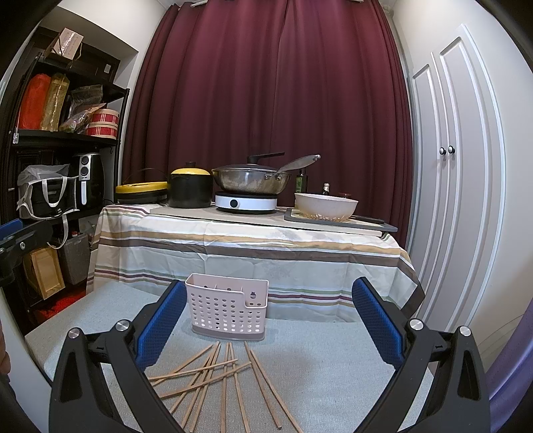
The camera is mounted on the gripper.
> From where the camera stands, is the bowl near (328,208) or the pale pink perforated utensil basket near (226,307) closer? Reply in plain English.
In the comparison between the bowl near (328,208) and the pale pink perforated utensil basket near (226,307), the closer to the camera is the pale pink perforated utensil basket.
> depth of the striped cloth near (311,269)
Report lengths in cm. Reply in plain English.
The range from the camera to the striped cloth near (311,269) is 58.7 centimeters.
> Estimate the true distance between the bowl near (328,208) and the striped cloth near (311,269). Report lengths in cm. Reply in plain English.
The segment joining the bowl near (328,208) and the striped cloth near (311,269) has a length of 20.2 centimeters.
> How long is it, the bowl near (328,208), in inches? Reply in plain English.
The real-world length of the bowl near (328,208) comes to approximately 8.3 inches.
